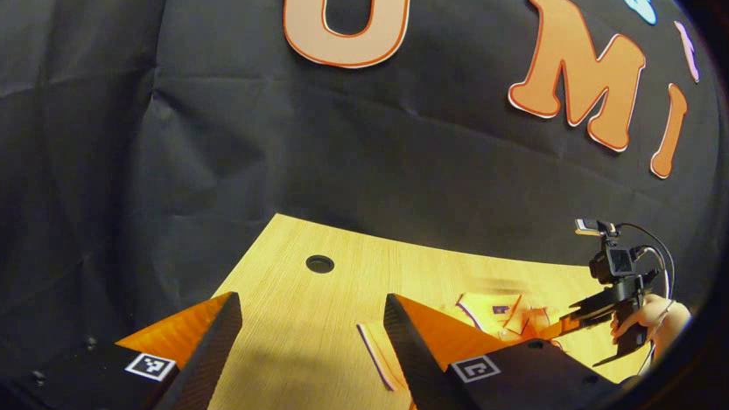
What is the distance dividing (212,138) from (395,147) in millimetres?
379

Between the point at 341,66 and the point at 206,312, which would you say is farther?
the point at 341,66

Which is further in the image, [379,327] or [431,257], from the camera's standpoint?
[431,257]

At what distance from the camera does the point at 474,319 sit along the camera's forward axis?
1.474ft

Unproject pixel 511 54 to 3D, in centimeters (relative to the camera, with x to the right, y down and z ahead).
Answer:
(28.7, -29.5, 39.1)

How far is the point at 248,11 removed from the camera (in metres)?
0.38

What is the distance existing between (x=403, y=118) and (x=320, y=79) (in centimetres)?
17.9

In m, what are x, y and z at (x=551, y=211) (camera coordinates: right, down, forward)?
(0.471, 0.033, 0.584)

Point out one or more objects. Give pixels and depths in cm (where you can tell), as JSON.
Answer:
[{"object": "small square black-and-white marker", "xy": [147, 364], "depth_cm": 5.6}, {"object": "thin black cable", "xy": [671, 264]}]

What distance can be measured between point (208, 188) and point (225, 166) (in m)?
0.07

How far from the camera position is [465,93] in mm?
453

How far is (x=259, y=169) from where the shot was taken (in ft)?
1.86

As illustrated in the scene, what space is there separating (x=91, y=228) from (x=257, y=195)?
1.305 ft

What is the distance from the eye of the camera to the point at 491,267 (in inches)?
23.99

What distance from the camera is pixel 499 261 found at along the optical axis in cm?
63.8

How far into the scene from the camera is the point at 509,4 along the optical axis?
0.33 metres

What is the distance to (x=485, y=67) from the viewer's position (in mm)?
416
